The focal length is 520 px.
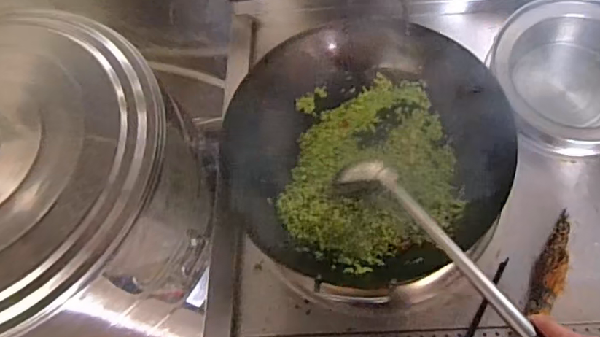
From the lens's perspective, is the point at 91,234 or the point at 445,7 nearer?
the point at 91,234

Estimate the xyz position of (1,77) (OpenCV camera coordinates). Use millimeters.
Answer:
(-648, -202, 1269)

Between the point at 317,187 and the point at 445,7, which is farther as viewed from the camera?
the point at 445,7

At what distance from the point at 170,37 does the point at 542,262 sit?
104.6 cm

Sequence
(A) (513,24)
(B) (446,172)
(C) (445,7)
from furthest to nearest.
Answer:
(C) (445,7) > (A) (513,24) > (B) (446,172)

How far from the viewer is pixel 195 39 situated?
1378 mm

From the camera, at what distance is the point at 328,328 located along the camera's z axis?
33.23 inches

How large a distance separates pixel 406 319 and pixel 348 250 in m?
0.16

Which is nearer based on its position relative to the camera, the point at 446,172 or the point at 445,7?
the point at 446,172

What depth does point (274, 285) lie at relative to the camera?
901 millimetres

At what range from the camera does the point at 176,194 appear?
1.02 meters

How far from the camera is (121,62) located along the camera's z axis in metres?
0.96

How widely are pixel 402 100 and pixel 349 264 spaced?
31.2 cm

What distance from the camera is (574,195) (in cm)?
85.9

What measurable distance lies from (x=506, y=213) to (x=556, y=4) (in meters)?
0.38

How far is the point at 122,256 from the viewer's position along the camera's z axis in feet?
2.88

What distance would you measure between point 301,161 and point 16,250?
1.433 feet

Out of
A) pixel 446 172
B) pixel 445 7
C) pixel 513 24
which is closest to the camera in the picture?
pixel 446 172

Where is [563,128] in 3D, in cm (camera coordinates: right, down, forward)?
(45.9, -6.9, 85.5)

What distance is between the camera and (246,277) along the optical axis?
895mm

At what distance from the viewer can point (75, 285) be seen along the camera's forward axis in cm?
84.5

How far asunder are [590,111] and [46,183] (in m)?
0.93

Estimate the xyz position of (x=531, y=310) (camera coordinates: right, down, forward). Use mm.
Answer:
(350, 215, 752)
